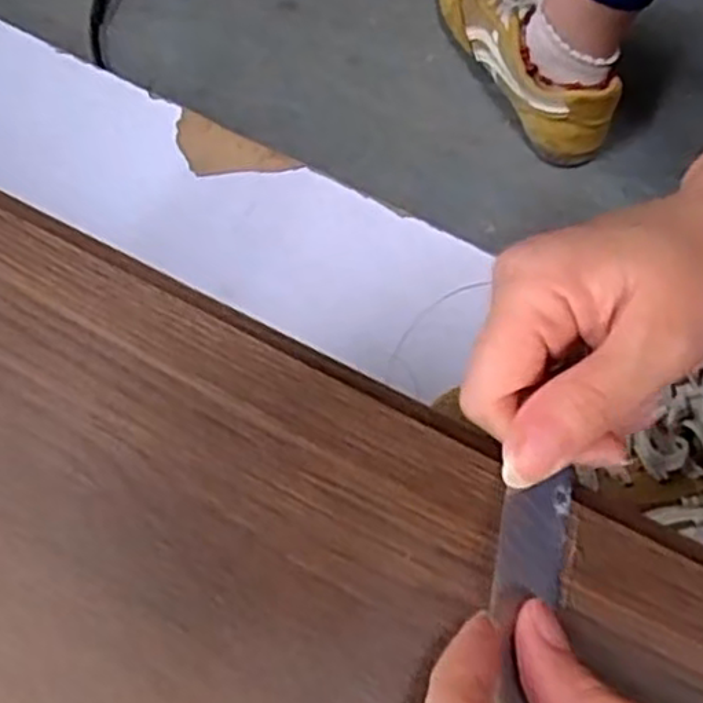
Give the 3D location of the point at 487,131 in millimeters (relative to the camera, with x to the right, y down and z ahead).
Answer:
(125, -202, 761)

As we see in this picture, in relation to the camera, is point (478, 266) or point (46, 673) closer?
point (46, 673)

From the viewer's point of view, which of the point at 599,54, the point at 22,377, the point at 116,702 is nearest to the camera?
the point at 116,702

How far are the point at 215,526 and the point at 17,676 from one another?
0.057 meters

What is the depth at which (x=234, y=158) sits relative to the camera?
56.3 cm

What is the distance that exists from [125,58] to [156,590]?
0.665 m

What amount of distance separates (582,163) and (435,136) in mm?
133

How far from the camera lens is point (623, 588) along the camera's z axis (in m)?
0.224

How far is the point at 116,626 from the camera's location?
0.737 feet

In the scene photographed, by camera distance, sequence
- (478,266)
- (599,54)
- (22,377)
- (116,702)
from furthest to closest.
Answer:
(599,54), (478,266), (22,377), (116,702)

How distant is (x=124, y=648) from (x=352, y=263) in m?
0.337

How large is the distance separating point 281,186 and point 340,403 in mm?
335

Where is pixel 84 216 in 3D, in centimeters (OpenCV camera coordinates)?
(-17.0, -8.8, 55.0)

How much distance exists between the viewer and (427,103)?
2.545ft

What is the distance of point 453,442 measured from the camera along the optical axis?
0.239 m

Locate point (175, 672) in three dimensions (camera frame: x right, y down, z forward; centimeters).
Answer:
(-4.2, 7.6, 22.1)

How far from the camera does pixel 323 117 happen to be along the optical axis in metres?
0.760

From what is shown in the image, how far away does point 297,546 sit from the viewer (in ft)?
0.758

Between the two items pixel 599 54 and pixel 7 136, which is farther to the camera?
pixel 599 54

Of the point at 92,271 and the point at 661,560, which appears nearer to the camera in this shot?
the point at 661,560

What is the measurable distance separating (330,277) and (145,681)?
334mm

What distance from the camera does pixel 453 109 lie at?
775 mm

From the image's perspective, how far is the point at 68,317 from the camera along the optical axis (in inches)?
10.07
